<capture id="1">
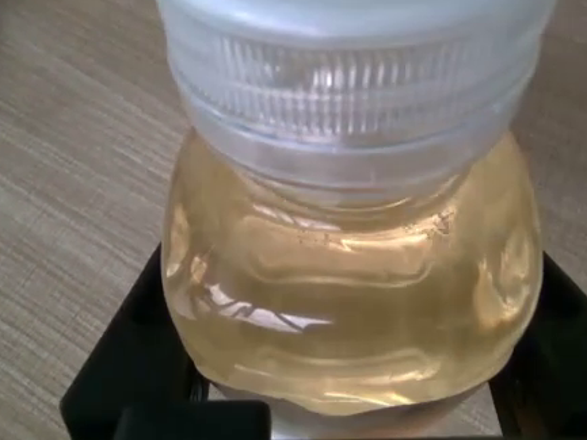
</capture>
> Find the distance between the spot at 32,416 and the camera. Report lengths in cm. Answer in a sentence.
Its depth is about 19.7 cm.
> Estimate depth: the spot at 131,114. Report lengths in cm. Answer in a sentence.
I'd say 24.7 cm.
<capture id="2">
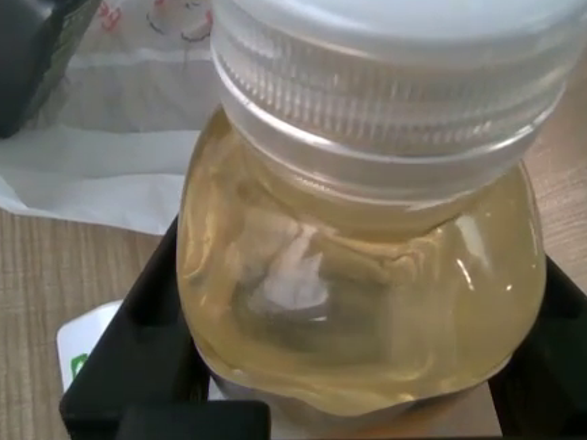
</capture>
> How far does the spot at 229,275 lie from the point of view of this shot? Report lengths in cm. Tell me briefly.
Around 7.4 cm.
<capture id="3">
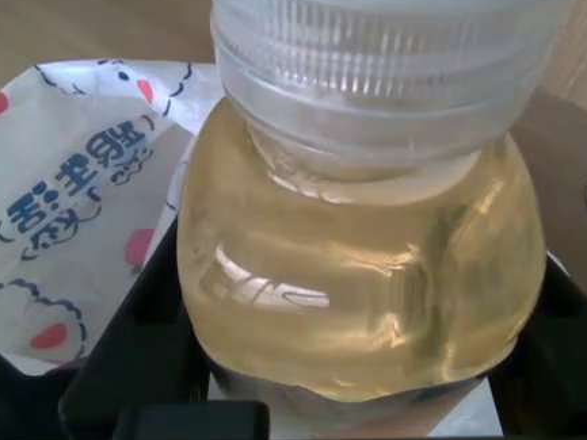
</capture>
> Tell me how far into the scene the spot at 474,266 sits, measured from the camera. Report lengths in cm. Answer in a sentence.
It's roughly 7.3 cm from the lens.
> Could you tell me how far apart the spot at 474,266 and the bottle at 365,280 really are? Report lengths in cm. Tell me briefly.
Looks like 1.9 cm.
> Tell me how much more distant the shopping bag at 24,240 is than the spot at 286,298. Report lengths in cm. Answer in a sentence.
That's about 17.9 cm.
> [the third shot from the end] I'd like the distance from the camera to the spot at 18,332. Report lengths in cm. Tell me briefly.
Close to 20.8 cm.
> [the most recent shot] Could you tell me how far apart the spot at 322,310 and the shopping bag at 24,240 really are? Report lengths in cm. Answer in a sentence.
My estimate is 23.7 cm.
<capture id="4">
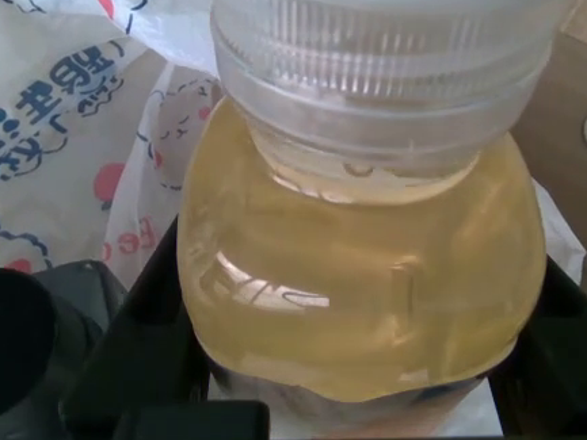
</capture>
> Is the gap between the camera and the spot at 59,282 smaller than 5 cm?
no
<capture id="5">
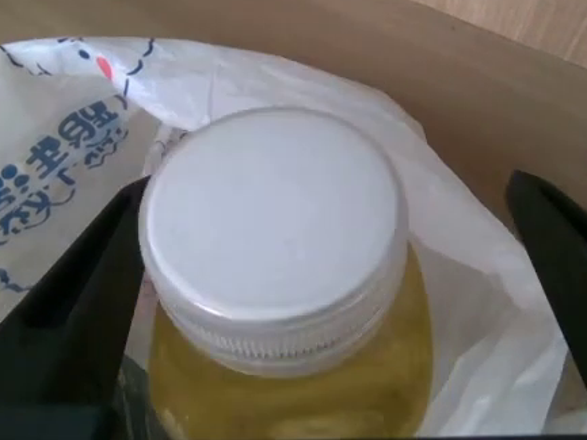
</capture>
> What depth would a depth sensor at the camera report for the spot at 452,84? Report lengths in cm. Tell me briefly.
About 34.5 cm from the camera.
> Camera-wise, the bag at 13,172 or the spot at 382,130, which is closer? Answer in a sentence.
That would be the spot at 382,130.
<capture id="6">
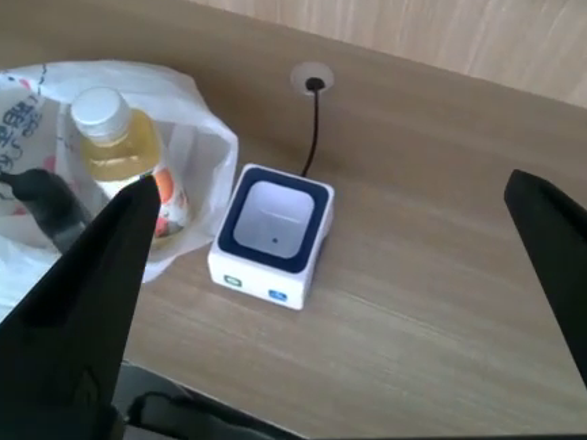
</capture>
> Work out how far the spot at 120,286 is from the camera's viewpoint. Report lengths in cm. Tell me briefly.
9.3 cm, roughly.
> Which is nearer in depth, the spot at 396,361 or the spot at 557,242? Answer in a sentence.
The spot at 557,242 is closer.
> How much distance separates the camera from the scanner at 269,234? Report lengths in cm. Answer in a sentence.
The depth is 41.5 cm.
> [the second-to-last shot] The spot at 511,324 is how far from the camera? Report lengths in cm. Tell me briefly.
About 16.0 cm from the camera.
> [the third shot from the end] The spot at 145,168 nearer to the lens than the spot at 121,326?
no
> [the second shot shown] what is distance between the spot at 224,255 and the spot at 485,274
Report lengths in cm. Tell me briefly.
~4.4 cm
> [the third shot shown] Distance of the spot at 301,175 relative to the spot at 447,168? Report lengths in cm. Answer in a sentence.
I'd say 2.4 cm.
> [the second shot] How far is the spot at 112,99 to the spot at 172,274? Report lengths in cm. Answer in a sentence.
I get 21.7 cm.
